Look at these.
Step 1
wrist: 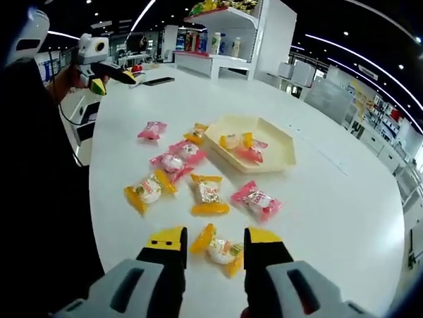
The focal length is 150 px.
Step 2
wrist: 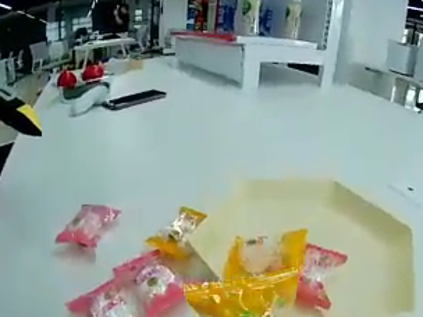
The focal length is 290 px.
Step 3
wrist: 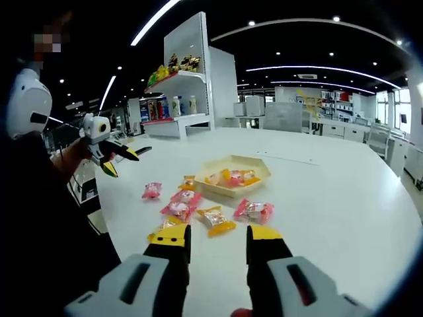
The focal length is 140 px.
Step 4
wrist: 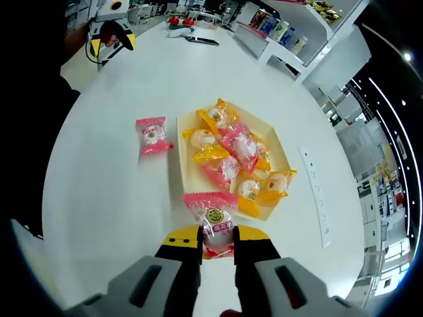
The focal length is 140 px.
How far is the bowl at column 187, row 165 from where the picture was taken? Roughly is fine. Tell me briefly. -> Estimated at 19 cm.
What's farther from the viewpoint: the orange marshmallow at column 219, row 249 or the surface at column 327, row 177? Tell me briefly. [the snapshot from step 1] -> The surface at column 327, row 177.
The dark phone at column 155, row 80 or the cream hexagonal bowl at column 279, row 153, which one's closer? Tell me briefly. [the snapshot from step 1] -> The cream hexagonal bowl is closer to the camera.
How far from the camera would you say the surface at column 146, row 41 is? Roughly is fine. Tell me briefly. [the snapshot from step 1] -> 450 cm, roughly.
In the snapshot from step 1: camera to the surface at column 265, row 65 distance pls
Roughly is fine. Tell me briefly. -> I'd say 235 cm.
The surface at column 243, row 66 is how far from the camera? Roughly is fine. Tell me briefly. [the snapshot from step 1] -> The depth is 93 cm.
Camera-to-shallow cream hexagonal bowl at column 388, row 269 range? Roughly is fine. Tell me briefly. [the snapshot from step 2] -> About 23 cm from the camera.
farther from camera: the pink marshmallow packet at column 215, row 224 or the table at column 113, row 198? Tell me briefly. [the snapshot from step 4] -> The table sits farther back.
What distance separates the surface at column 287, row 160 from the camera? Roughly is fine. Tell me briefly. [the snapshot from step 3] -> 48 cm, roughly.
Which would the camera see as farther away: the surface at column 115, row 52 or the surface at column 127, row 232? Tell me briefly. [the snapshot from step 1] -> I'd go with the surface at column 115, row 52.
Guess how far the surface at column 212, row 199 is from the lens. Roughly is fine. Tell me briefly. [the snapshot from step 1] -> About 20 cm.
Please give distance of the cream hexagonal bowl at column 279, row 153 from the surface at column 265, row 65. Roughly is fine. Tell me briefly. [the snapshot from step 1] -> Straight line: 285 cm.
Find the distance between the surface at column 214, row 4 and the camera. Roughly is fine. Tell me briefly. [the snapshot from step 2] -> 118 cm from the camera.
